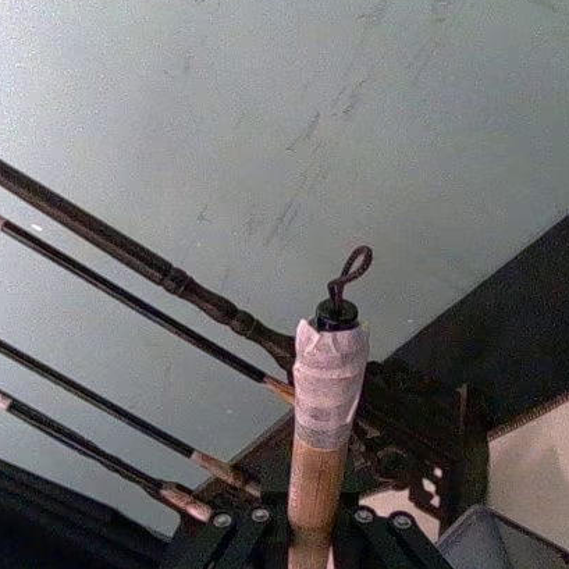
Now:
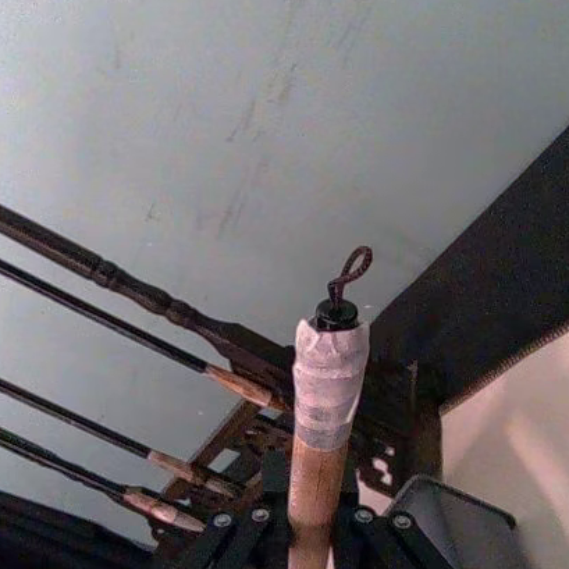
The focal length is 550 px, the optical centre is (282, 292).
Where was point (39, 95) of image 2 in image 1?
[106, 94]
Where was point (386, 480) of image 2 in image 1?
[434, 502]
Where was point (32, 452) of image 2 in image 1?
[74, 441]
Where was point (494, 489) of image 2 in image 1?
[547, 521]
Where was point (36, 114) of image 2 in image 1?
[101, 112]
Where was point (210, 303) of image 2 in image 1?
[253, 306]
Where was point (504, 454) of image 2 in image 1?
[558, 487]
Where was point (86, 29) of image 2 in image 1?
[160, 34]
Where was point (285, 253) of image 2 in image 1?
[334, 263]
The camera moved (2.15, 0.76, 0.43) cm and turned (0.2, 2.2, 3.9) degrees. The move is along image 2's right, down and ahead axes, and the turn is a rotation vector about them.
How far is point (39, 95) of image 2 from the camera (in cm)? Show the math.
Match in image 1: (106, 94)
Lens distortion: small
With the camera's turn undone = (106, 94) rotated by (-0.2, -2.2, -3.9) degrees = (69, 107)
Shift in x = 69 - 39 = 30 px
Pixels from centre = 69 - 282 = -213 px
Depth = (focal length * move right - pixels from centre * move ahead) / shift = (550 * 2.15 - (-213) * 0.43) / 30 = (1182.5 - (-91.59)) / 30 = 1274.09 / 30 = 42.5 cm
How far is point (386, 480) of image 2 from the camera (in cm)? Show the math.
Match in image 1: (434, 502)
Lens distortion: small
With the camera's turn undone = (434, 502) rotated by (-0.2, -2.2, -3.9) degrees = (425, 492)
Shift in x = 425 - 386 = 39 px
Pixels from centre = 425 - 282 = 143 px
Depth = (focal length * move right - pixels from centre * move ahead) / shift = (550 * 2.15 - 143 * 0.43) / 39 = (1182.5 - 61.49) / 39 = 1121.01 / 39 = 28.7 cm
